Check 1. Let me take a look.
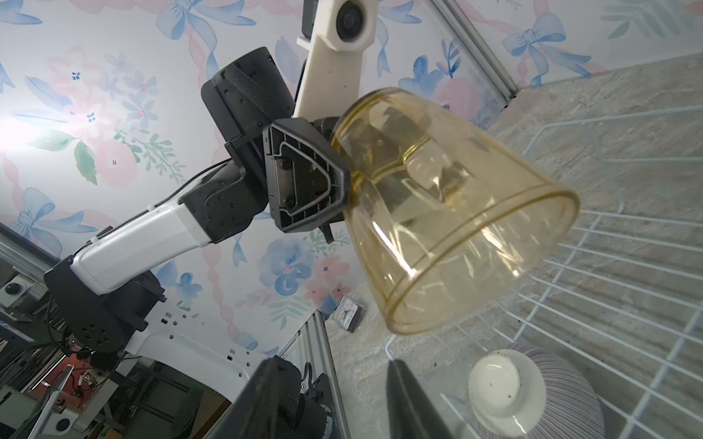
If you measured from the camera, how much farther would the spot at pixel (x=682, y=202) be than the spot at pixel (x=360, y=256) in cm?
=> It's 18.6cm farther away.
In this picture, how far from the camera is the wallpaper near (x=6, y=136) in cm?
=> Roughly 54.2cm.
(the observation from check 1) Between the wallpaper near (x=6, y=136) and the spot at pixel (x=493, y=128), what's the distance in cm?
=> It comes to 102.9cm.
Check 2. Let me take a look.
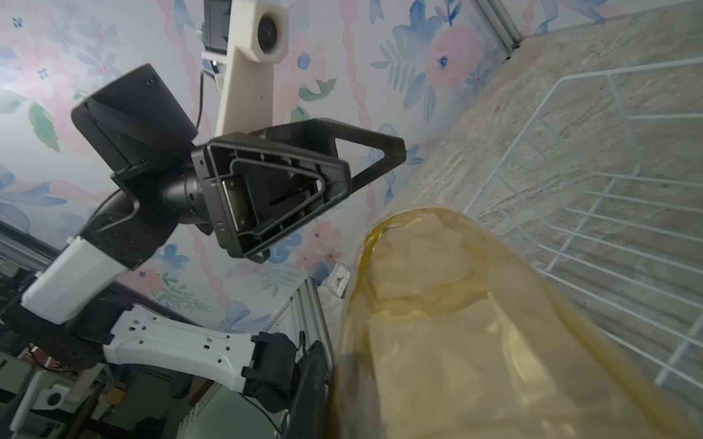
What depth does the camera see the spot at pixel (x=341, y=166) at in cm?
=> Looks like 13.5cm.
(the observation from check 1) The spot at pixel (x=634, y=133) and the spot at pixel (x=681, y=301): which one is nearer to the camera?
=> The spot at pixel (x=681, y=301) is the nearer one.
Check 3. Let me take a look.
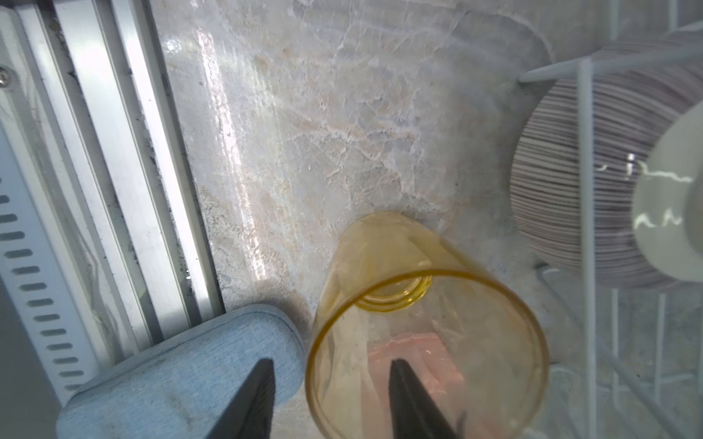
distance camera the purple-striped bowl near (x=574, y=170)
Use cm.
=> It's about 12.4cm away.
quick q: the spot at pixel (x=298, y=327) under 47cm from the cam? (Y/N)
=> Y
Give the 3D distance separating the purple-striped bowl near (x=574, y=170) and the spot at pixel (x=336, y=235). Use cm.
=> They're about 11.9cm apart.
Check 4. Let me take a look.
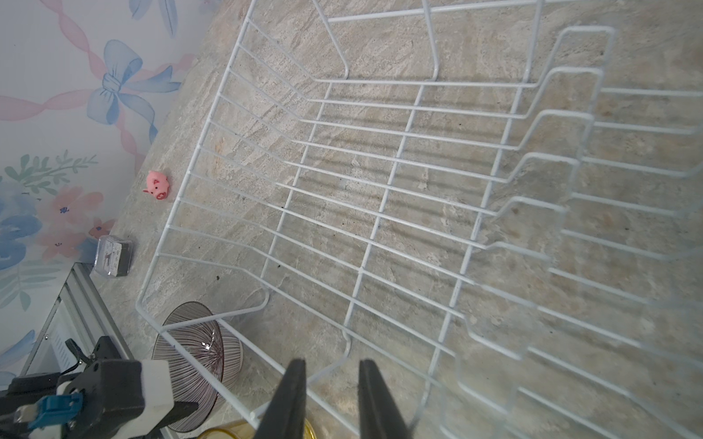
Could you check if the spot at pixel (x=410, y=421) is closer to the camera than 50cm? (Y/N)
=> Y
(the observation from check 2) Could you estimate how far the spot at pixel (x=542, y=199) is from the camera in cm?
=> 41.5cm, roughly.
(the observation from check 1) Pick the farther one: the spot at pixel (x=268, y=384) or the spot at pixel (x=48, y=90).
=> That would be the spot at pixel (x=48, y=90).
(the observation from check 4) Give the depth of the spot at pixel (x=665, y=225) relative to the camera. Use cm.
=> The depth is 21.3cm.
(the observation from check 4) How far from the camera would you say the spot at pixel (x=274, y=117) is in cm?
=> Roughly 40.3cm.
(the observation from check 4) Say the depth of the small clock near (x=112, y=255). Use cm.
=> It's about 46.6cm away.
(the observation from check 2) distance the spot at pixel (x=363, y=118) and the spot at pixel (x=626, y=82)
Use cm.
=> It's about 43.6cm.
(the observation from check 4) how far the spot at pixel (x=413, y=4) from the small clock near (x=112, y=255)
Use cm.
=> Roughly 55.8cm in a straight line.
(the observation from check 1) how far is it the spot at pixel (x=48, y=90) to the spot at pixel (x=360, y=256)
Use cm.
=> approx 75.7cm
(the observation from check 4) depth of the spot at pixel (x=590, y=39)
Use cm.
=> Roughly 25.4cm.
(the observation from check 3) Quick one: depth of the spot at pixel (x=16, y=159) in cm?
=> 15.7cm from the camera.
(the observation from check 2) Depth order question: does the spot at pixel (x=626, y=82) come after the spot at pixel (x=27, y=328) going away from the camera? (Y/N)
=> Y
